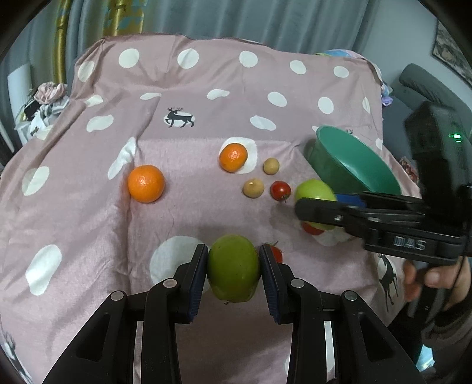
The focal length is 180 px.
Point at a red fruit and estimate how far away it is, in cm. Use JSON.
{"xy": [280, 191], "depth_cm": 24.5}
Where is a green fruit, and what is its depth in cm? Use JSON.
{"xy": [233, 272], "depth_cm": 9.6}
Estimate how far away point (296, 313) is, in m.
0.063
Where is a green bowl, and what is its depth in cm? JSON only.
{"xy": [351, 176], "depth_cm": 20.7}
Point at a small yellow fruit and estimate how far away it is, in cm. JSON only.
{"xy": [253, 188], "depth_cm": 23.7}
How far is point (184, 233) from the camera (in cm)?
19.4
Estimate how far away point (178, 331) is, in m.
0.125
